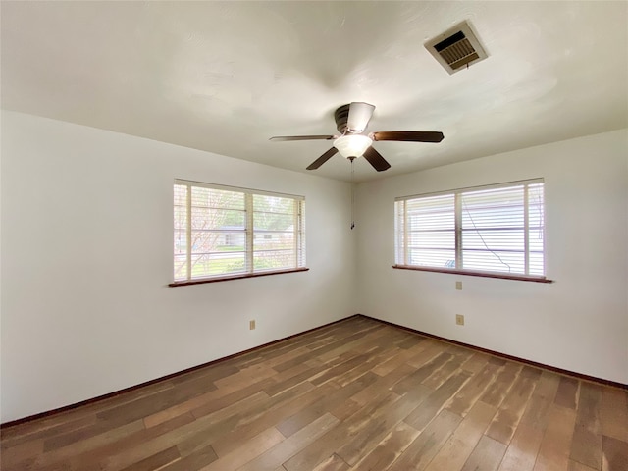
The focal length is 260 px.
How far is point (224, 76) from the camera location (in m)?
1.53

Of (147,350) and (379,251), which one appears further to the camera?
(379,251)

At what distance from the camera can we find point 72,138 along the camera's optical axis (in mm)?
2184

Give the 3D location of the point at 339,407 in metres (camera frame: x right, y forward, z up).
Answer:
(0.21, 2.18, -1.42)

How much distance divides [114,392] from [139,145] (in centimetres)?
225

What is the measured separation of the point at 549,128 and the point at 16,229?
442cm

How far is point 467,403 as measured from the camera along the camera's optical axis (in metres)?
2.24

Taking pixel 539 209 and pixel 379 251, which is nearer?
pixel 539 209

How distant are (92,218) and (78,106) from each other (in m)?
0.89

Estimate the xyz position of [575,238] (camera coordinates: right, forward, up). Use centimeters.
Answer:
(258, 262, -3)

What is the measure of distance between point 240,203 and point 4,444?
260cm

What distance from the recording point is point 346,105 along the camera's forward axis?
6.07 feet

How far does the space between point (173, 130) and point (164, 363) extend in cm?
223

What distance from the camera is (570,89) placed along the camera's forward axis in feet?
5.62

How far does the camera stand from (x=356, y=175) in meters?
4.02

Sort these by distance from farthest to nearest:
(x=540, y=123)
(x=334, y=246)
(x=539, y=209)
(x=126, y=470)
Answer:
(x=334, y=246) → (x=539, y=209) → (x=540, y=123) → (x=126, y=470)

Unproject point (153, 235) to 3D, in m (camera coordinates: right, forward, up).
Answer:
(-1.56, 2.57, 0.00)

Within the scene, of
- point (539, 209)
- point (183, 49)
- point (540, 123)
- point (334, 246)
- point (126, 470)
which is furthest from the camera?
point (334, 246)

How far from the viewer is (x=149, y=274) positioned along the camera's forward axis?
8.39ft

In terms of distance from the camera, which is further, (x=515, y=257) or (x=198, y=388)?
(x=515, y=257)

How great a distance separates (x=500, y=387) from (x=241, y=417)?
2352 mm

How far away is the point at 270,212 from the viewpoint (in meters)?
3.52

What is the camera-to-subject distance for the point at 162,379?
2.61m
